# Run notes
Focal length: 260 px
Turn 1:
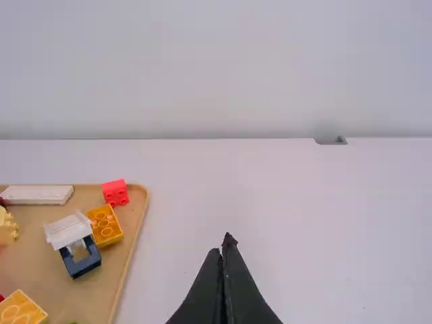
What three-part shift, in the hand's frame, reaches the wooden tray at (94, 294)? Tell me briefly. Shift 0.133 metres to the left, 0.169 metres down and 0.115 metres forward.
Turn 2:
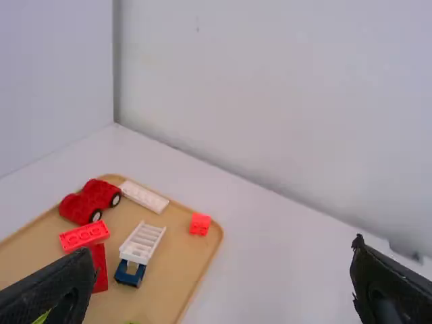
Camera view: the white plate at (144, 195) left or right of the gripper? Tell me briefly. Confirmed: left.
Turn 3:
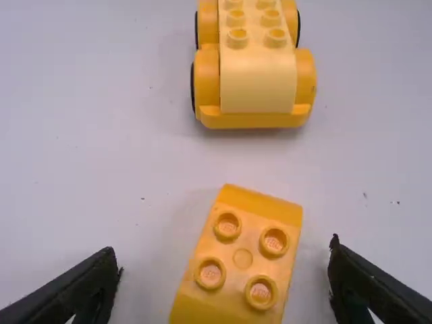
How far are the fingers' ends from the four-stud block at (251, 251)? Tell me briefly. Around 0.016 metres, I'd say.
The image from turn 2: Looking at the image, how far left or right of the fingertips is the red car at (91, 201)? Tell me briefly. Estimate: 0.215 metres to the left.
